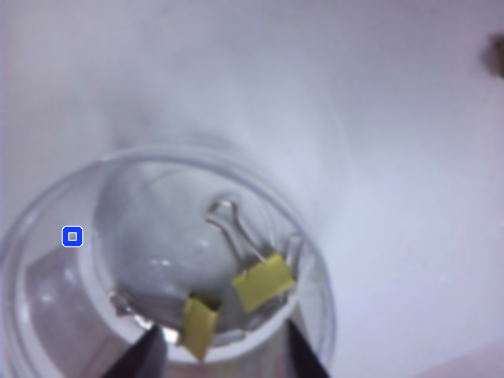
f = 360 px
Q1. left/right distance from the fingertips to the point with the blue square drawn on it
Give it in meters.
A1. Left by 0.073 m.

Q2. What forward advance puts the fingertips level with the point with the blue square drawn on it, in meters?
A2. Approx. 0.062 m.

